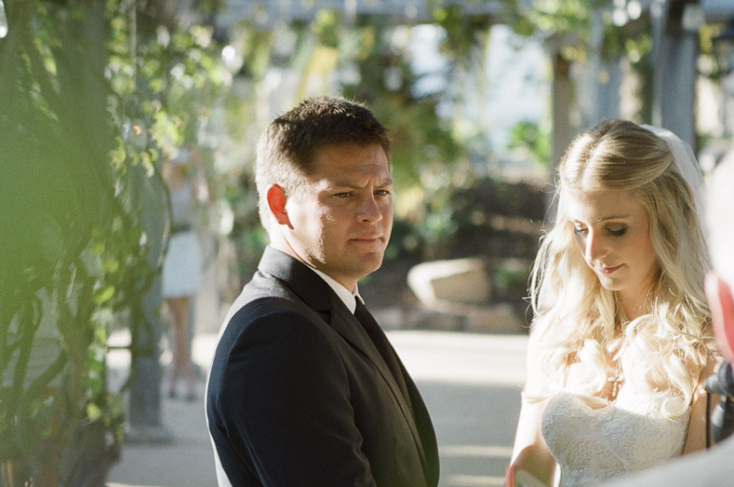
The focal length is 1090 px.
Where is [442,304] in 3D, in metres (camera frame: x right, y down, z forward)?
(0.89, 0.73, 12.90)

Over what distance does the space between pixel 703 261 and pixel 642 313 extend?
17 cm

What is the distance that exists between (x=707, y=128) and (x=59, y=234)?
89.7 ft

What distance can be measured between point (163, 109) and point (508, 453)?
303 centimetres

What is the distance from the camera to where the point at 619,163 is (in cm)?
224

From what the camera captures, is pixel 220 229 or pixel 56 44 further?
pixel 220 229

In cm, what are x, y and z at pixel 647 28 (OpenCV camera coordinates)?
(252, -194, 984)

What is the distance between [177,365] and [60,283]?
15.2 feet

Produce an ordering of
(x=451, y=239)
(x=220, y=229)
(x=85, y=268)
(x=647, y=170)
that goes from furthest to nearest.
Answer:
1. (x=451, y=239)
2. (x=220, y=229)
3. (x=85, y=268)
4. (x=647, y=170)

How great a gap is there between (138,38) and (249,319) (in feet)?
13.8

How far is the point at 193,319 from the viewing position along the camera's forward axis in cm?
756

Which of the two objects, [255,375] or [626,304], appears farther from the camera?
[626,304]

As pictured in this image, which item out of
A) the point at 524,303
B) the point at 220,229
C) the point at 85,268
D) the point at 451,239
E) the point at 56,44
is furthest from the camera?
the point at 451,239

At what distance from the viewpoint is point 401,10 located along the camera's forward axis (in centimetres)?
1275

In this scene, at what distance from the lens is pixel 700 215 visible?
2300mm

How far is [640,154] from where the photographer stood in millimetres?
2244

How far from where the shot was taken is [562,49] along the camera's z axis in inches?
513

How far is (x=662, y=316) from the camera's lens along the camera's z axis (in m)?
2.25

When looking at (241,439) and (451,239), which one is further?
(451,239)

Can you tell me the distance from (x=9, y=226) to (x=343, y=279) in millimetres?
1353

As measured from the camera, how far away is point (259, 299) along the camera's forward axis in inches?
68.6

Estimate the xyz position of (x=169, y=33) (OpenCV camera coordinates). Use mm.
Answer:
(-1077, -1148, 5910)

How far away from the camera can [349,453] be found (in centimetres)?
163
